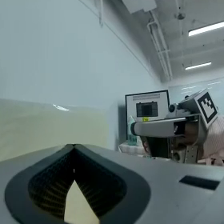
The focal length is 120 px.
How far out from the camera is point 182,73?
6.73 m

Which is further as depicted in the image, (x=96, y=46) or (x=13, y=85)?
(x=96, y=46)

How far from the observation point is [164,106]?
113.8cm

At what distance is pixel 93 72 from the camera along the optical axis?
98.9cm

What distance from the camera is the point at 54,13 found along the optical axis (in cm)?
59.0

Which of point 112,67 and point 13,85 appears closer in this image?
point 13,85

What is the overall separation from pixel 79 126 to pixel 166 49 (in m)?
4.11

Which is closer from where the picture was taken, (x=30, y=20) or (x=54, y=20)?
(x=30, y=20)

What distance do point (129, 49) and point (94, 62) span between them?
4.280ft

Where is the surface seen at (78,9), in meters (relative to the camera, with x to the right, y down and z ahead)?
(-0.253, -0.933, 0.830)

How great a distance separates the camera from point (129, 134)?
120.3cm

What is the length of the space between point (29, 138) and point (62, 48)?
716mm

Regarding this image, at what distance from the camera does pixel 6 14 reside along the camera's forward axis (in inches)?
12.47

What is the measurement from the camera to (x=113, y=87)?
1.33m

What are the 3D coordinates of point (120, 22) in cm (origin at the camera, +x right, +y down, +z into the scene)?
(24.6, -160.8, 186.4)

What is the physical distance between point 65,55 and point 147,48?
4.02 metres

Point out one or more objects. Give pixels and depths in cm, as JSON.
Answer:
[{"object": "folder", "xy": [49, 129], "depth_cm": 19.8}]

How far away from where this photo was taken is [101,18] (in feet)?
3.82
